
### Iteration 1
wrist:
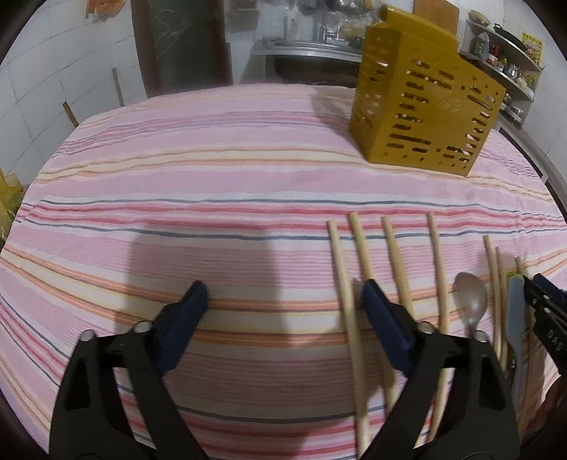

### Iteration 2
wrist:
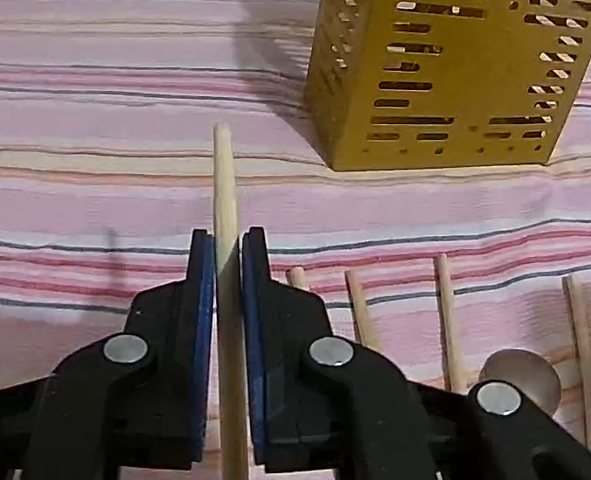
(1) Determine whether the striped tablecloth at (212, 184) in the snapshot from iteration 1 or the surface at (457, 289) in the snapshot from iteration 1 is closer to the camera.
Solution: The surface at (457, 289) in the snapshot from iteration 1.
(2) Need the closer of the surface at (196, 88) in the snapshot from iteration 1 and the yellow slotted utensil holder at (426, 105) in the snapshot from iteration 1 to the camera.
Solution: The yellow slotted utensil holder at (426, 105) in the snapshot from iteration 1.
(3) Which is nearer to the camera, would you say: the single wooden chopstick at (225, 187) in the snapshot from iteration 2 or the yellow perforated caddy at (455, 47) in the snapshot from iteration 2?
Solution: The single wooden chopstick.
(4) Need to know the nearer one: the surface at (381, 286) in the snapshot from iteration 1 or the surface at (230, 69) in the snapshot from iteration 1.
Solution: The surface at (381, 286) in the snapshot from iteration 1.
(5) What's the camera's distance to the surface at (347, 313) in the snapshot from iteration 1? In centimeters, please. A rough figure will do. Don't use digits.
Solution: Eleven centimetres.
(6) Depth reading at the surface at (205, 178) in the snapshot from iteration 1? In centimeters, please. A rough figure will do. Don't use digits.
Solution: Sixteen centimetres.
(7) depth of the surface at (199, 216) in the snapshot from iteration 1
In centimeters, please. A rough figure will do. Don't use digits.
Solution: Fourteen centimetres.
